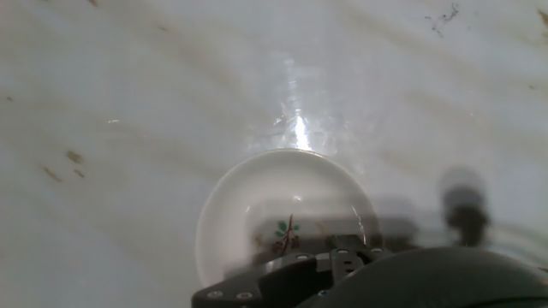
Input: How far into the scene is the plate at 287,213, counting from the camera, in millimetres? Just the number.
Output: 227
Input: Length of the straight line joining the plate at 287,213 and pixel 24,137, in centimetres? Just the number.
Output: 16.6
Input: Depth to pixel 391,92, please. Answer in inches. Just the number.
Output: 9.2
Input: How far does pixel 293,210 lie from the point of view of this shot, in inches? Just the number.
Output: 8.9
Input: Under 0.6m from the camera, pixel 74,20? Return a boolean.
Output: True
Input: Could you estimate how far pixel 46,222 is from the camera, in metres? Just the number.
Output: 0.232
